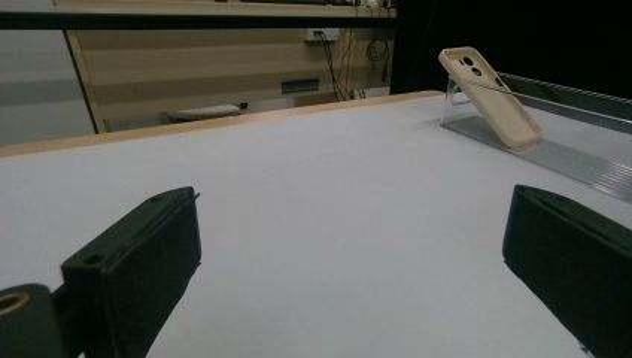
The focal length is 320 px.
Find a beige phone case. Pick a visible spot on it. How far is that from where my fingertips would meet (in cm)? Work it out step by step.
Where the fingertips would meet: at (344, 200), depth: about 11.4 cm
Beige phone case: at (514, 126), depth: about 42.4 cm
Forward = object depth - fingertip depth = 42.4 - 11.4 = 31.0 cm
Right of the fingertips: about 25.2 cm
Down from the fingertips: about -7.7 cm
Straight-line distance = sqrt(forward^2 + right^2 + down^2) = sqrt(31.0^2 + 25.2^2 + (-7.7)^2) = 40.7 cm
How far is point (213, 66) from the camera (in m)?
1.390
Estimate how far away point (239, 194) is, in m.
0.299
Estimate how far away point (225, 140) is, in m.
0.404
